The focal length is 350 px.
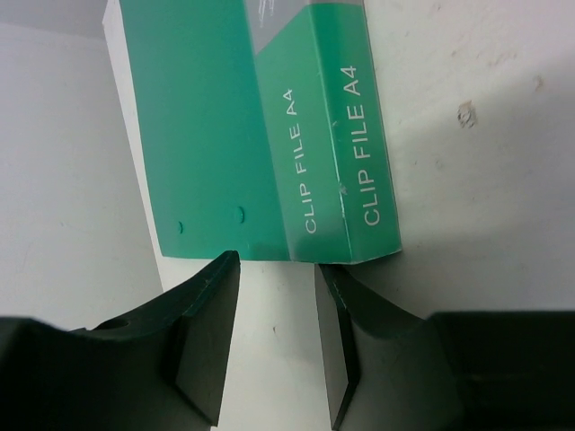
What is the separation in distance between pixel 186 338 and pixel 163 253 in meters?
0.235

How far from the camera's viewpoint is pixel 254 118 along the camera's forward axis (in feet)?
0.513

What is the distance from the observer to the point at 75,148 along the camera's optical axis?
0.422m

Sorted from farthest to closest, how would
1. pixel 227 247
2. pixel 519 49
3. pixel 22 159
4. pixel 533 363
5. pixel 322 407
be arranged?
pixel 22 159
pixel 227 247
pixel 322 407
pixel 519 49
pixel 533 363

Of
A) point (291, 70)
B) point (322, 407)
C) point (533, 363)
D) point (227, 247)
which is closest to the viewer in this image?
point (533, 363)

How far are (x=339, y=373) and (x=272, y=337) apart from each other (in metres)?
0.123

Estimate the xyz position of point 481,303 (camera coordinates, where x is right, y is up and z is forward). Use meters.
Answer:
(0.056, -0.024, 0.101)

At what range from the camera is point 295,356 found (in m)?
0.179

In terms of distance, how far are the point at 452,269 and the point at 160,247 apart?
251 millimetres

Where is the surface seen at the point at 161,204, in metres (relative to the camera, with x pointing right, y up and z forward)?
(-0.103, 0.013, 0.281)

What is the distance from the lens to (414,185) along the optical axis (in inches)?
4.41

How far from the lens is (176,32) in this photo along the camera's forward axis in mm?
213

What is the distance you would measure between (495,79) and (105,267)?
0.432 meters

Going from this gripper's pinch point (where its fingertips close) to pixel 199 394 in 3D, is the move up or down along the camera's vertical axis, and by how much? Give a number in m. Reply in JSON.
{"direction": "down", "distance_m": 0.027}

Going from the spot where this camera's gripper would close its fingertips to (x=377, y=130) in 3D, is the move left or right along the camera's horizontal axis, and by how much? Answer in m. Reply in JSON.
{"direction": "right", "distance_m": 0.035}

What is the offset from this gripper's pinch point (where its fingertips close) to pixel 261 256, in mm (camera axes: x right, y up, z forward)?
(-7, -1, 18)

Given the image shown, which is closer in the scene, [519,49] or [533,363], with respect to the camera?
[533,363]

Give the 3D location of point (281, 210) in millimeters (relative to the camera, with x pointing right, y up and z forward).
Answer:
(-3, 4, 140)

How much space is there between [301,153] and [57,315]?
381 mm

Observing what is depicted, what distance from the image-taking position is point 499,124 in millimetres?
90

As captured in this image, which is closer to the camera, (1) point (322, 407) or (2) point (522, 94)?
(2) point (522, 94)

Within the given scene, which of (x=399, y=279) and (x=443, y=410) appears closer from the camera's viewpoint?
(x=443, y=410)

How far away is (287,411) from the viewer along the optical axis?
19.2 centimetres

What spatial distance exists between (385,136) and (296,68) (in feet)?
0.125

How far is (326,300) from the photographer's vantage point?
0.339 ft

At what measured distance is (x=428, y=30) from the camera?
0.331ft

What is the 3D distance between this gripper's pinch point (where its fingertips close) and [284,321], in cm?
4.8
